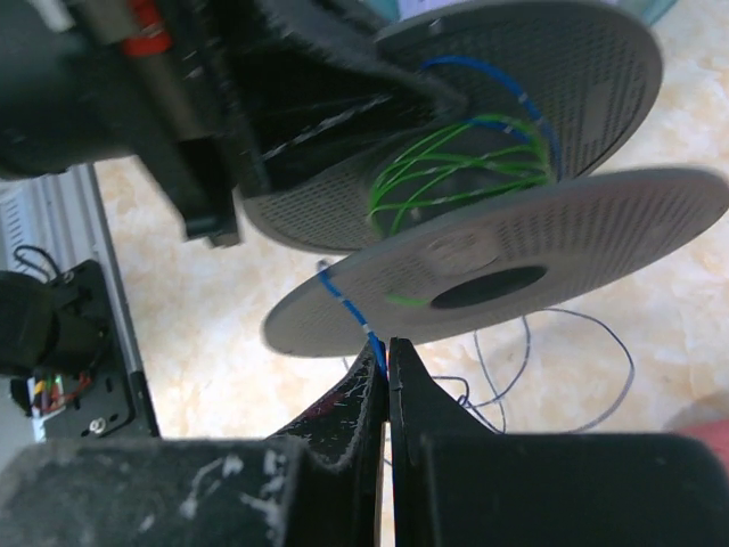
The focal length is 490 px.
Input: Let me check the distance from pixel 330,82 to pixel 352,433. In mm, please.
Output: ~106 millimetres
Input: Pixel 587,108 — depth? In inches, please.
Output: ~8.1 inches
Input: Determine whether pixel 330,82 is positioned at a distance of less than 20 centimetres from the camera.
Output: Yes
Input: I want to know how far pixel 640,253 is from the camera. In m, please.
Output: ~0.187 metres
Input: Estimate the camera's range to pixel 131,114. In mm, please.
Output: ~109 millimetres
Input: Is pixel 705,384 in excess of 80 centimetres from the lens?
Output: No
